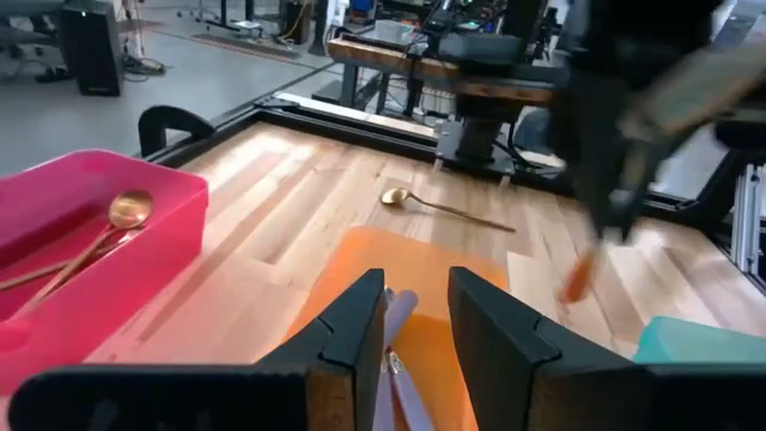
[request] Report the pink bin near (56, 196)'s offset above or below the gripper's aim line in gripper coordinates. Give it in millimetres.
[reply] The gripper's vertical error to the pink bin near (56, 196), expressed in its own frame, is 38 millimetres down.
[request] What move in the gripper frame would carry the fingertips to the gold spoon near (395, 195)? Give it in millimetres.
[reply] 1 millimetre right / 88 millimetres down / 388 millimetres forward.
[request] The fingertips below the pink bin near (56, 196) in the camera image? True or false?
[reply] True.
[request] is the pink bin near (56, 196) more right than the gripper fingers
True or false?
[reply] false
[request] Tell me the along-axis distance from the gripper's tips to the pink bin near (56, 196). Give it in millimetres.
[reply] 215 millimetres forward.
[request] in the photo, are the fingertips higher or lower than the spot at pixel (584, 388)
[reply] The fingertips are higher in the photo.
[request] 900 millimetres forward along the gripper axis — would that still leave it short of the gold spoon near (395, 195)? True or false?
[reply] false
